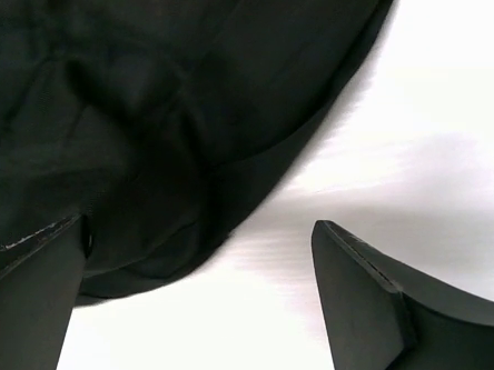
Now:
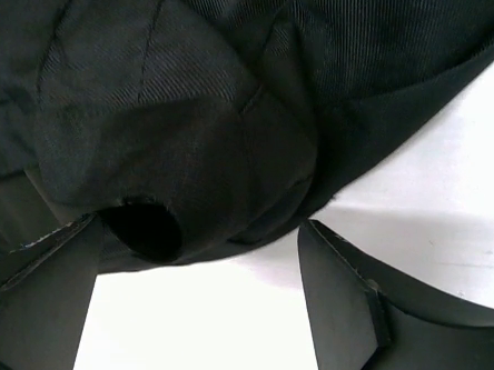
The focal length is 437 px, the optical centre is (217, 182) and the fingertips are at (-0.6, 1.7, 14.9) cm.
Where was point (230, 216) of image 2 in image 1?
[124, 251]
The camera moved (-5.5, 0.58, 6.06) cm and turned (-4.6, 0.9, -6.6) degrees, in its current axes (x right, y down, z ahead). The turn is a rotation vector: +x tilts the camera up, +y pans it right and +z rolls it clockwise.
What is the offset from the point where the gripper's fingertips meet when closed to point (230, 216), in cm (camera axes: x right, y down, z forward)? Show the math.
Match in image 1: (124, 251)
Lens distortion: small
Corrected for the turn = (124, 251) rotated by (4.6, -0.9, 6.6) degrees = (112, 204)
Disparity in x = 112 - 230 = -118 px
Pixels from centre = 112 - 217 = -105 px
Depth = (focal length * move right - pixels from centre * move ahead) / disparity = (437 * (-5.5) - (-105) * 6.06) / (-118) = (-2403.5 - (-636.3)) / (-118) = -1767.2 / (-118) = 15.0 cm
Right of the camera = (x - centre x) * depth / focal length = (230 - 217) * 15.0 / 437 = 0.4 cm
Down from the camera = (y - centre y) * depth / focal length = (216 - 182) * 15.0 / 437 = 1.2 cm
Offset = (right, down, depth) - fingertips = (0.4, 1.2, 15.0) - (-0.6, 1.7, 14.9) = (1.0, -0.5, 0.1) cm
If I closed now, would that point be between the fingertips? yes
